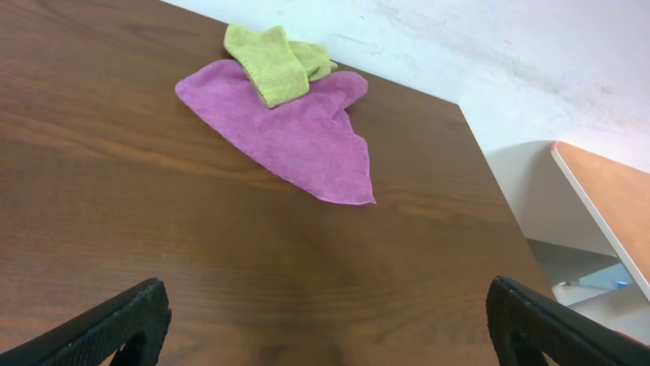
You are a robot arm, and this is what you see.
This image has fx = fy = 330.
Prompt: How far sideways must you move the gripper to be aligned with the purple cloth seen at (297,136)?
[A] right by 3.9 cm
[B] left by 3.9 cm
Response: B

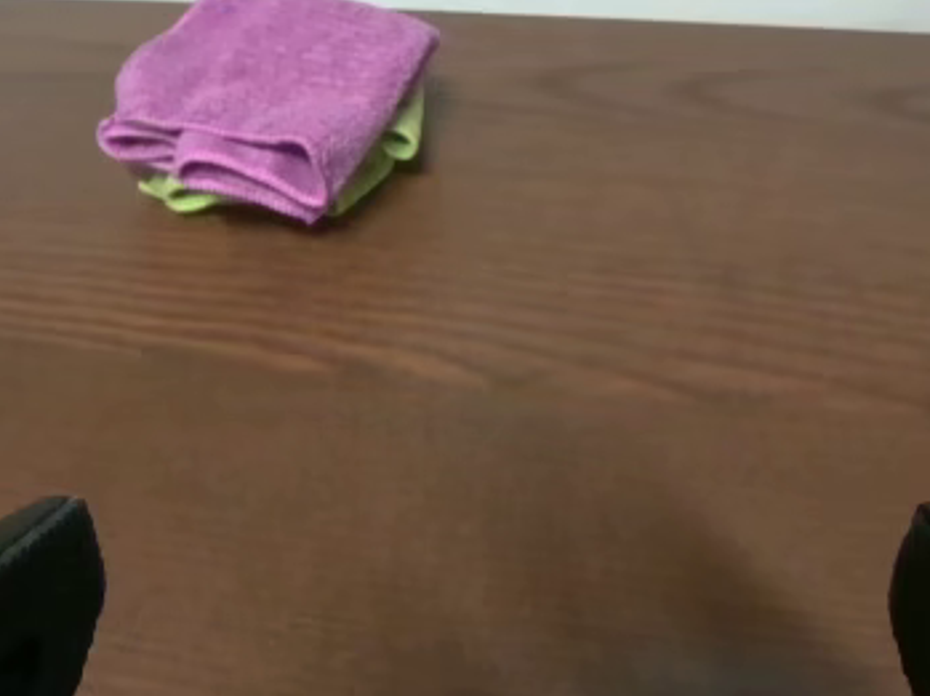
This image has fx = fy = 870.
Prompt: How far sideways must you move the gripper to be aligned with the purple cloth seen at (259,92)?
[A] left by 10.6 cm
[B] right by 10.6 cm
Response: A

